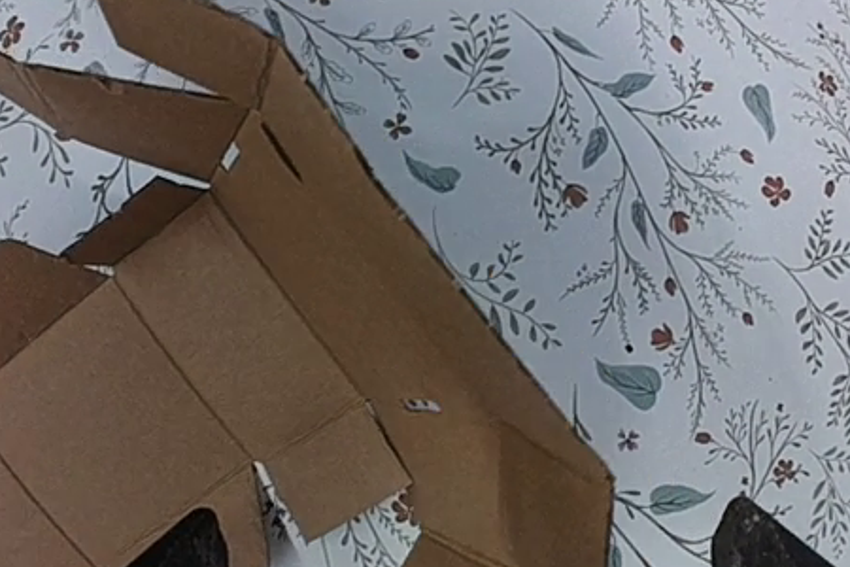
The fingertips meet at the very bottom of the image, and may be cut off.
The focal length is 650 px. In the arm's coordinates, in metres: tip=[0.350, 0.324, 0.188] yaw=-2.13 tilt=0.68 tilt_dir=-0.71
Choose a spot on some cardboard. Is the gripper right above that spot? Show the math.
Cardboard: pixel (267, 316)
Going straight down, the gripper lands at: (425, 449)
Gap right in the picture ≈ -0.063 m
Gap up in the picture ≈ 0.050 m
Picture right, in the arm's axes = (cos(yaw), sin(yaw)) = (cos(-2.13), sin(-2.13)) = (-0.531, -0.848)
Picture up, in the arm's axes = (-sin(yaw), cos(yaw)) = (0.848, -0.531)
Move = gap right × picture right + gap up × picture up = -0.063 × (-0.531, -0.848) + 0.050 × (0.848, -0.531) = (0.076, 0.027) m
Target = tip + move = (0.350, 0.324) + (0.076, 0.027) = (0.426, 0.351) m
Distance to move = √(0.076² + 0.027²) = 0.081 m
Lined up (within 0.02 m)? 0.081 ≥ 0.02, so no
